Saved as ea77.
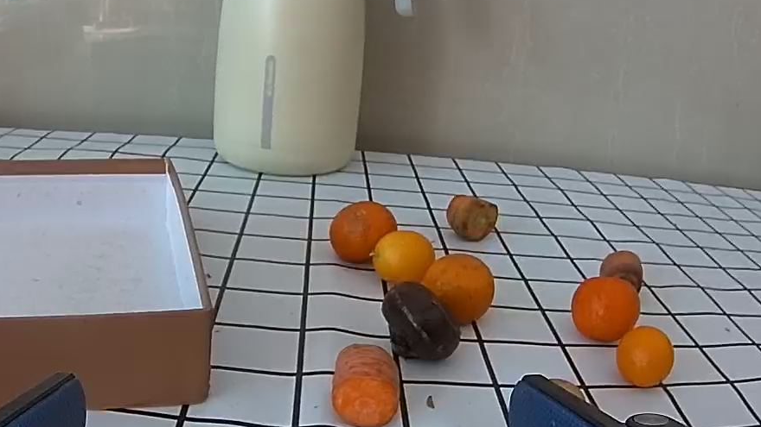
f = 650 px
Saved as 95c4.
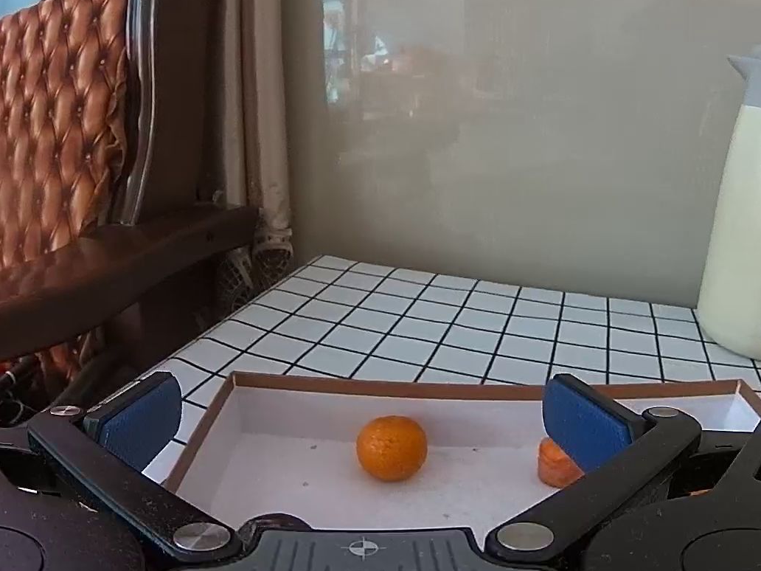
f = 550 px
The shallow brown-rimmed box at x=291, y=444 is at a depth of 32.1 cm.
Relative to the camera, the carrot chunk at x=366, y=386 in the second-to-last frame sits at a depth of 25.5 cm.
